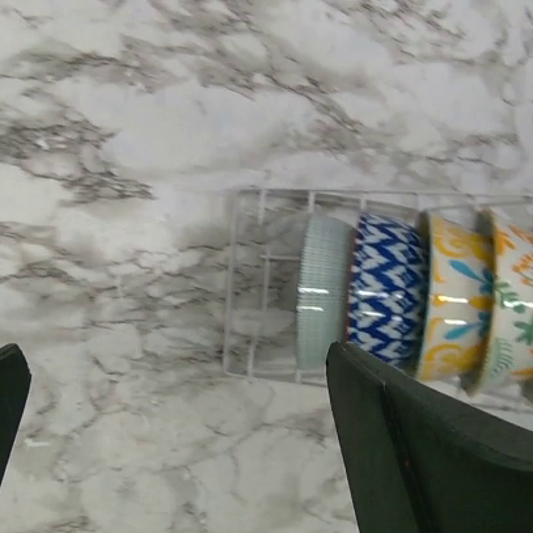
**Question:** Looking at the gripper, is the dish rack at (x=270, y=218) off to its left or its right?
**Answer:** right

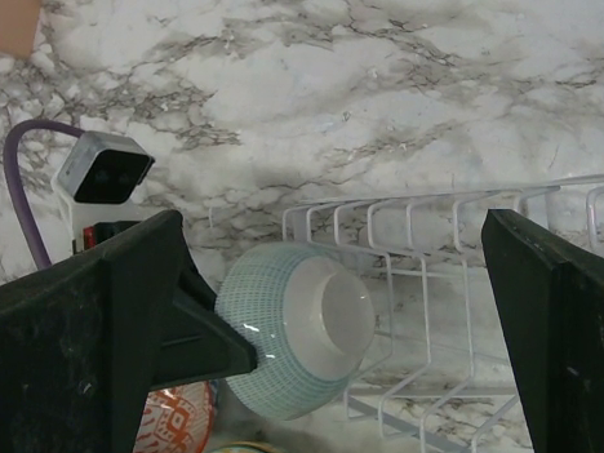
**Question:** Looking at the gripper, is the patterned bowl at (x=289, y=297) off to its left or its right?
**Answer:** left

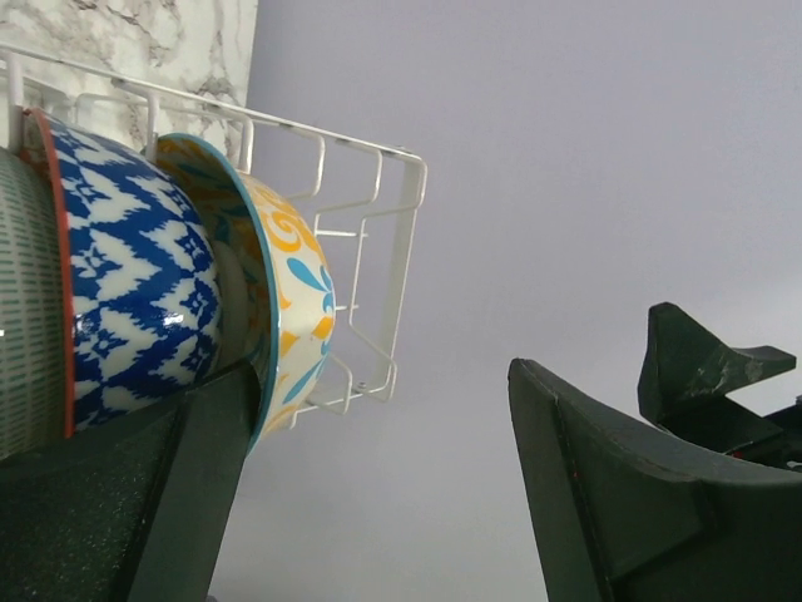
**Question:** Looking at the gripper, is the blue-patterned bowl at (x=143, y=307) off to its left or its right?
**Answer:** left

